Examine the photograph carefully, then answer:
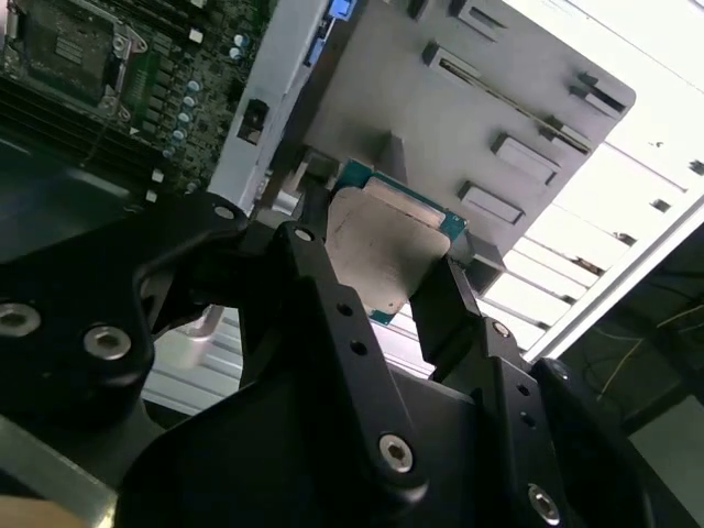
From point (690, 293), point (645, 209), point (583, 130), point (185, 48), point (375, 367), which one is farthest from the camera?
point (690, 293)

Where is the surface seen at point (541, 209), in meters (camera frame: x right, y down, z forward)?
(0.169, -0.045, 0.384)

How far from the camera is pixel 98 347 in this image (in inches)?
2.42

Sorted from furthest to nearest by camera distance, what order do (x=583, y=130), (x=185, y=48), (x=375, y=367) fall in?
(x=583, y=130) → (x=185, y=48) → (x=375, y=367)

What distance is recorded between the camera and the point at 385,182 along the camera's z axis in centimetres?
13.8

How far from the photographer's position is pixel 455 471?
75 millimetres

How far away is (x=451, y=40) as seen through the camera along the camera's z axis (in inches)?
12.41

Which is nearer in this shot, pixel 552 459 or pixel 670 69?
pixel 552 459

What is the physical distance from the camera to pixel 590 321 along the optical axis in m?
0.455

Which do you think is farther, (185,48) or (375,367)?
(185,48)

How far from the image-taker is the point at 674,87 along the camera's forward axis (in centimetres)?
33.3

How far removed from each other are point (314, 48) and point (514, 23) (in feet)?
0.619

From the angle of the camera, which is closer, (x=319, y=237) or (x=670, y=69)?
(x=319, y=237)

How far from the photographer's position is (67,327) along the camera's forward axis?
0.203 feet

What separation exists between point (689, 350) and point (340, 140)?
1.672 metres

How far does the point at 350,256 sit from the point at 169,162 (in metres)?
0.266

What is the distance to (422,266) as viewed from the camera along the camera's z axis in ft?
0.501

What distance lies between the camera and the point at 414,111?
1.127ft

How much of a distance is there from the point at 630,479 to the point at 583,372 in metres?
1.753

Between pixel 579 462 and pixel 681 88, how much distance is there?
0.360m

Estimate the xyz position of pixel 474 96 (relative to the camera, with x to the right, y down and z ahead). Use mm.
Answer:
(96, -127, 336)

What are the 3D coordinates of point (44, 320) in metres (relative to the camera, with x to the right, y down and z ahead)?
(-0.043, 0.008, 0.061)

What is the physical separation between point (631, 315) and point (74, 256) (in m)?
1.679
